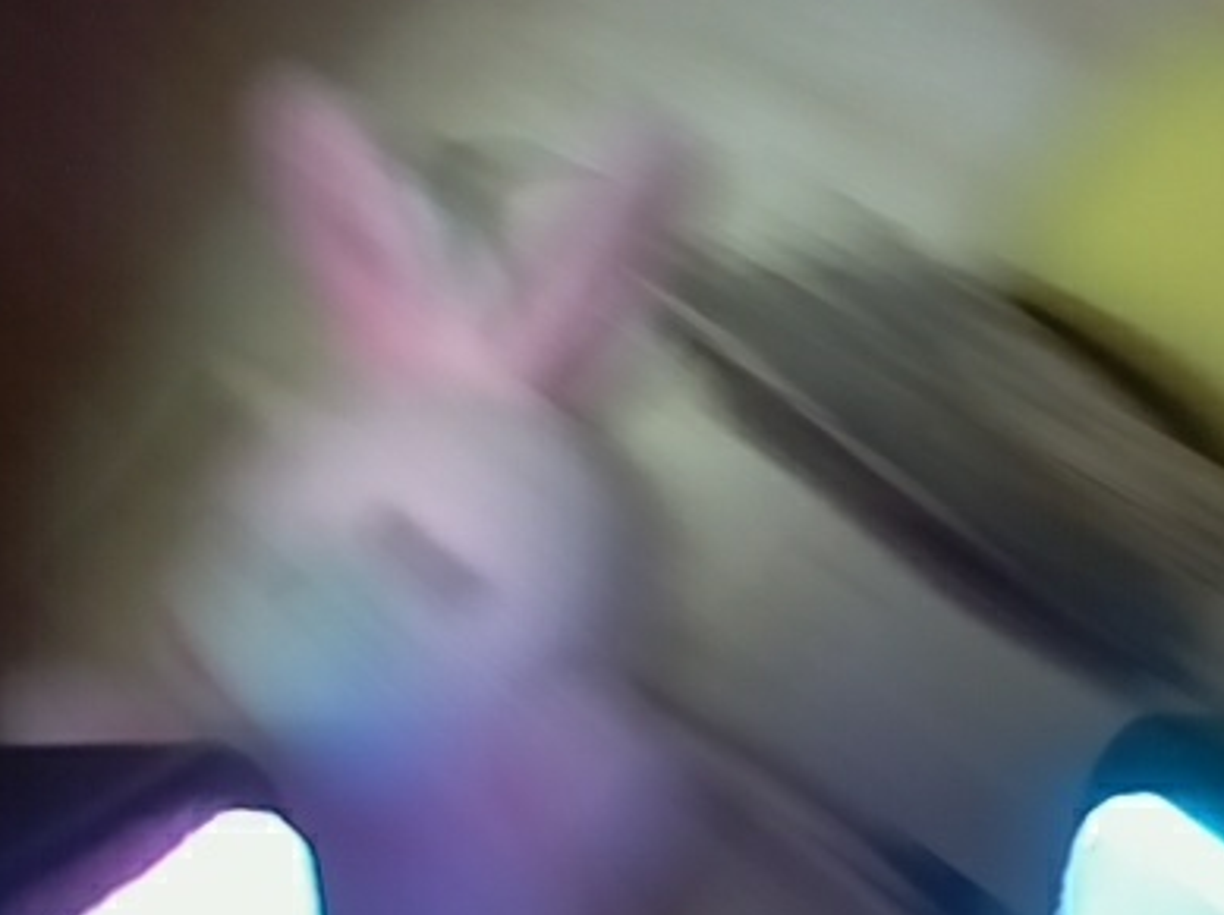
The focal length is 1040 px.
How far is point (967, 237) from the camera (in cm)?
10.6
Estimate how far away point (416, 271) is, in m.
0.112
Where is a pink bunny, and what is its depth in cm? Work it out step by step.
Location: (413, 602)
Opposite edges: (171, 628), (637, 626)
Apparent size = sqrt((637 - 171)^2 + (628 - 626)^2) = 466 px
Physical size: about 5.2 cm
Distance from the camera = focal length * physical size / apparent size = 1040 * 5.2 / 466 = 11.6 cm
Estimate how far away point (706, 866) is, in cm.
10.6
